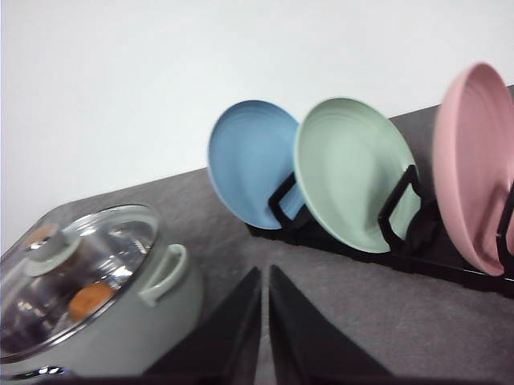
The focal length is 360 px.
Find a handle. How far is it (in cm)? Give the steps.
Location: (161, 282)
Edge pixels: (148, 305), (184, 246)
Size in the image = sqrt((184 - 148)^2 + (305 - 246)^2) = 69 px
Actual size ≈ 7.2 cm
Distance from the camera = focal length * actual size / size in the image = 360 * 7.2 / 69 = 37.6 cm
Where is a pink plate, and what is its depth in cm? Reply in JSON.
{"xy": [474, 134], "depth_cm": 38.0}
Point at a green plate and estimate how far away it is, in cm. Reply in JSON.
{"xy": [352, 156], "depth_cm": 47.8}
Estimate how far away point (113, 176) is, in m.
0.98
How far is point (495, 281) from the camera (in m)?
0.35
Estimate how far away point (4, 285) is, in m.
0.47
